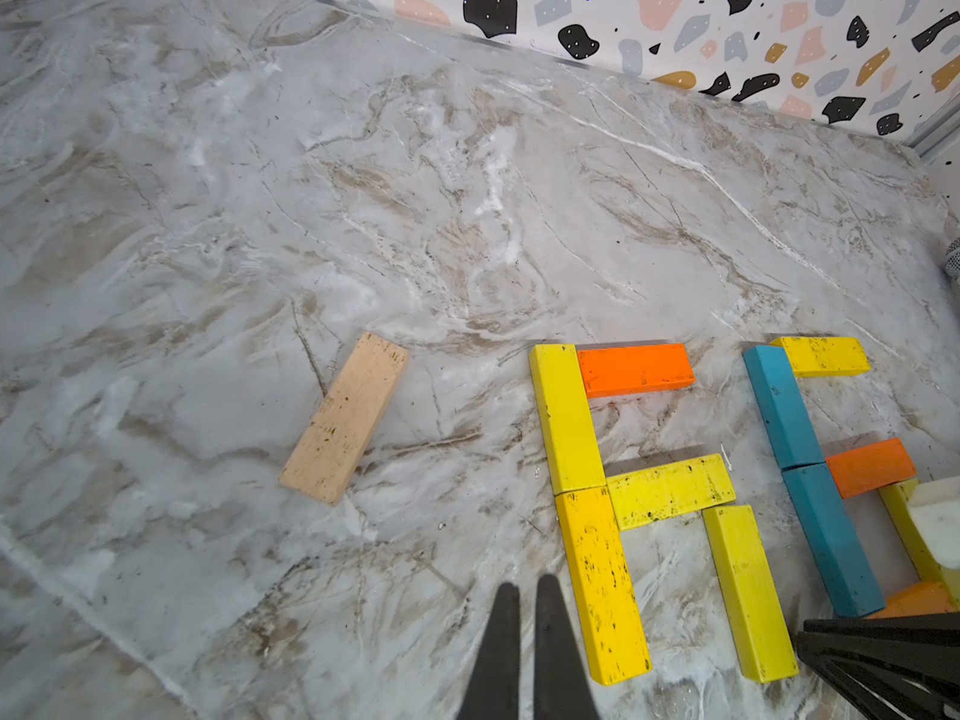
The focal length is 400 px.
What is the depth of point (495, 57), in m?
0.391
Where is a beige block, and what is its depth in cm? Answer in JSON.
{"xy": [345, 419], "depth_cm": 21.5}
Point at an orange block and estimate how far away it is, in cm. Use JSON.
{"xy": [634, 369], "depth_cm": 28.1}
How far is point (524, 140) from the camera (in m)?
0.359
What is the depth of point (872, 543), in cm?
29.9
